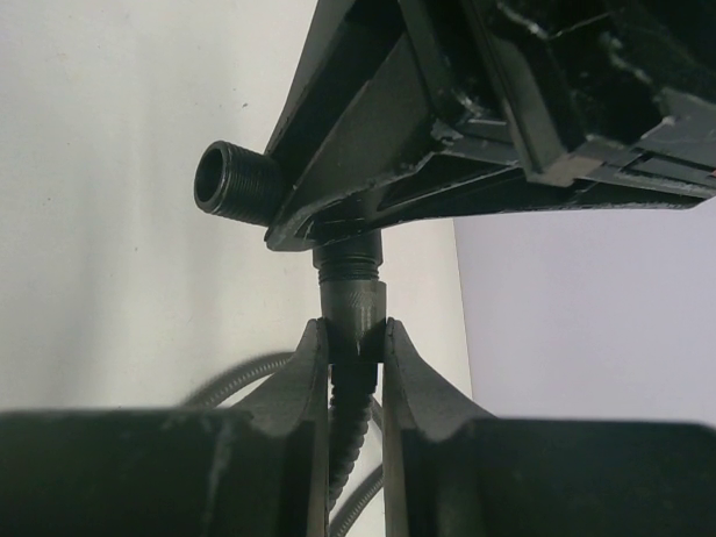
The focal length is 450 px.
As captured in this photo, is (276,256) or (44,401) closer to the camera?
(44,401)

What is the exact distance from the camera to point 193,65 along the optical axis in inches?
12.95

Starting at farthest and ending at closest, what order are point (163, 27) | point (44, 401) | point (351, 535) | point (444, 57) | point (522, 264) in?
point (522, 264) → point (351, 535) → point (163, 27) → point (44, 401) → point (444, 57)

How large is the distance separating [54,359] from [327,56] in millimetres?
214

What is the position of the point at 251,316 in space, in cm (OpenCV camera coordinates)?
(-7.9, 3.6, 34.0)

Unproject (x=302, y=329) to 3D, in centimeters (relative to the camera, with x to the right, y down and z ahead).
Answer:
(-4.7, 5.2, 38.6)

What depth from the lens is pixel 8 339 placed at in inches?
8.30

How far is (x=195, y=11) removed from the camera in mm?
339

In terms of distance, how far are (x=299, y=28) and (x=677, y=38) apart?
0.44 meters

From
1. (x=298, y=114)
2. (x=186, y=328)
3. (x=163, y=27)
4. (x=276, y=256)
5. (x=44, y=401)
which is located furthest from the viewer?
(x=276, y=256)

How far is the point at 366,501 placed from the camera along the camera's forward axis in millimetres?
409

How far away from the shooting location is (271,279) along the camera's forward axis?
36.4 centimetres

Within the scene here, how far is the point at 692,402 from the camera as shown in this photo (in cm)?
53.1

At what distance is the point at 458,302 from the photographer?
69.6 cm

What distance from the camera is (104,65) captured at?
271 mm

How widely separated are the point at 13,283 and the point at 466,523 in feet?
0.82

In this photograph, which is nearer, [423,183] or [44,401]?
[423,183]

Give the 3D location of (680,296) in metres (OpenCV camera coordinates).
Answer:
(0.396, 0.035, 0.545)

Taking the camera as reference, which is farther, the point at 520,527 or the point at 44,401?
the point at 44,401

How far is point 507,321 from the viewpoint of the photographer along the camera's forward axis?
665 mm

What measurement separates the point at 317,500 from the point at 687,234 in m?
0.63

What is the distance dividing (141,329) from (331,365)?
0.589 feet

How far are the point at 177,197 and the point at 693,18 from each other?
288 millimetres
